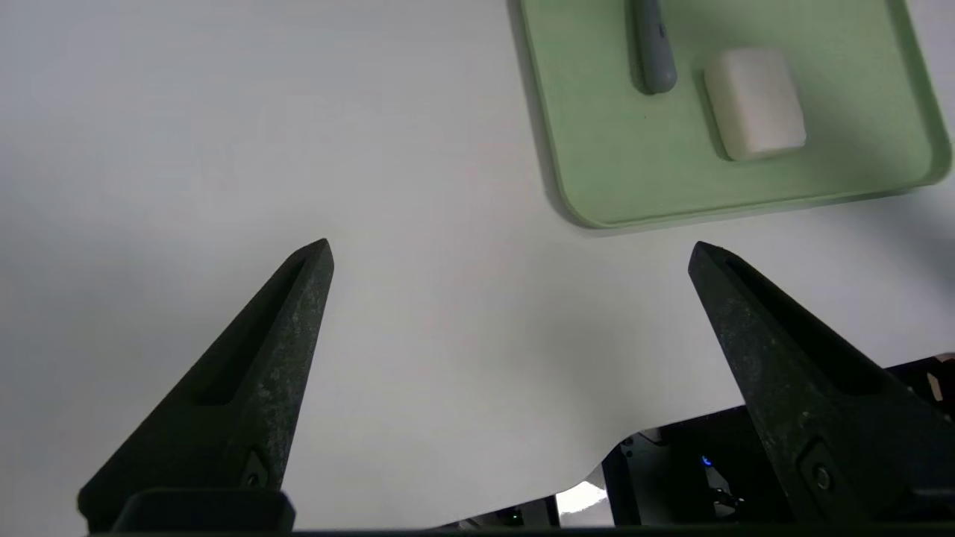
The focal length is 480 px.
Operator: Turning the camera which way, left or right, would fail to move the white block @ [750, 88] toward the centre of the frame?
Robot: left
Operator: Suppose the planner mirrors the frame horizontally. Which side, right or left, holds the green tray @ [647, 172]?
Robot: left
